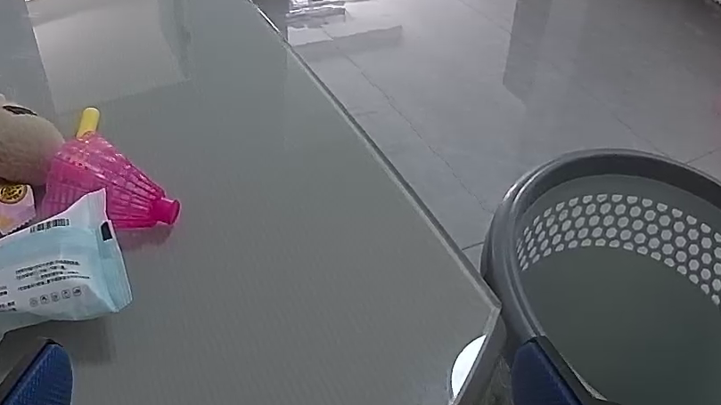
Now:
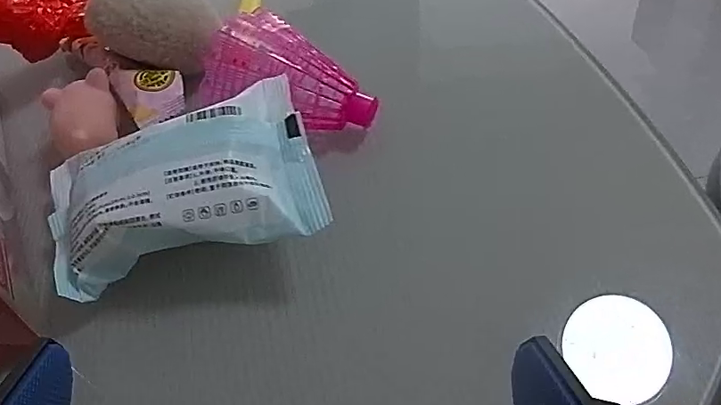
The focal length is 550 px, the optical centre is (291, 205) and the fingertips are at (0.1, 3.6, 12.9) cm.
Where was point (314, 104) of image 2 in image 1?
[129, 209]
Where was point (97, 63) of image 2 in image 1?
out of view
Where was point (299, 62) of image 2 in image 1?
[116, 177]
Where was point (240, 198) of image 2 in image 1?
[68, 288]
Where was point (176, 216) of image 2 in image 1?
[25, 303]
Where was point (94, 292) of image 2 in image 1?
out of view
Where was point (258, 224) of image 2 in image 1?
[82, 306]
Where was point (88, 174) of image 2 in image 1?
out of view
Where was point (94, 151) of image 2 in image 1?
out of view
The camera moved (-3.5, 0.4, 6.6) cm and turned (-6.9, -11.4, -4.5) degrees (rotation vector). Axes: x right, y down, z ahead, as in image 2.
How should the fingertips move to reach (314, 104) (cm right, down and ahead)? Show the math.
In image 1: (129, 209)
Lens distortion: too large to triangulate
Depth ~ 21.5 cm
Right of the camera = (x - centre x) * depth / focal length = (314 - 291) * 21.5 / 550 = 0.9 cm
Down from the camera = (y - centre y) * depth / focal length = (104 - 205) * 21.5 / 550 = -3.9 cm
From the fingertips = (right, down, depth) - fingertips = (0.9, -3.9, 21.5) - (0.1, 3.6, 12.9) = (0.8, -7.5, 8.6) cm
Between the fingers? no
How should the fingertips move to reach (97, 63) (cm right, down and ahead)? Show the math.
In image 1: out of view, so can't triangulate
Depth ~ 26.7 cm
Right of the camera ~ -10.1 cm
Down from the camera ~ -7.4 cm
From the fingertips = (right, down, depth) - fingertips = (-10.1, -7.4, 26.7) - (0.1, 3.6, 12.9) = (-10.2, -11.0, 13.8) cm
Between the fingers? no
